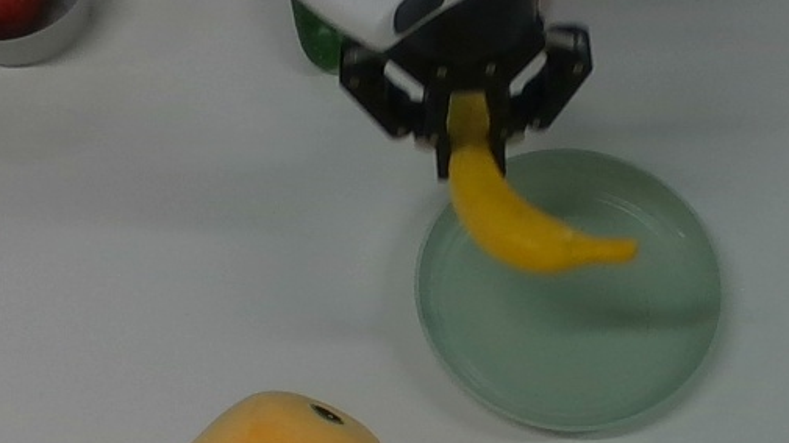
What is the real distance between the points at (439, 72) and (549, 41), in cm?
6.0
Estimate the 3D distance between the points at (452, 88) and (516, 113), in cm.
4.6
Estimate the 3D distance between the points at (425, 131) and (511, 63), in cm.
7.0
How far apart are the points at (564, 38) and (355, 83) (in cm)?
11.3
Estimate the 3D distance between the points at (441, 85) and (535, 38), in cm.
5.4
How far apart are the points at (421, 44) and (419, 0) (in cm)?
7.2
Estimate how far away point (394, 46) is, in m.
0.711
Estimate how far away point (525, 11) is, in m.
0.681
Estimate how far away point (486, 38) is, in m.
0.673
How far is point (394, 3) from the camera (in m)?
0.599
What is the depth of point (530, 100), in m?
0.768
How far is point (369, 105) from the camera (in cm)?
74.6
